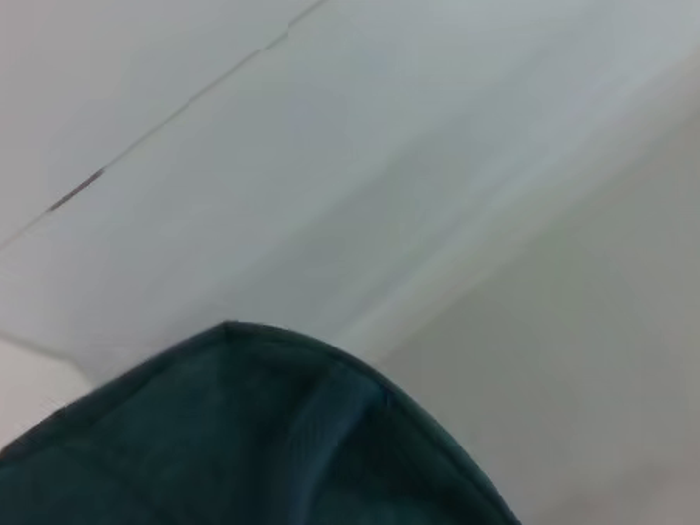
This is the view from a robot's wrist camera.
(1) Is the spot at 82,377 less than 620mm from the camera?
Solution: no
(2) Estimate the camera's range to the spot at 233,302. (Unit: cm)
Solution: 92.4
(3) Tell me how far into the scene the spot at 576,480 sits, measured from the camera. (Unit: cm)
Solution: 140.5
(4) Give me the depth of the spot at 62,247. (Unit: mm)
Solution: 655
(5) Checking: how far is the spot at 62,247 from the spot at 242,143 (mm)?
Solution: 144
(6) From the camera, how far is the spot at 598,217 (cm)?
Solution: 145.0
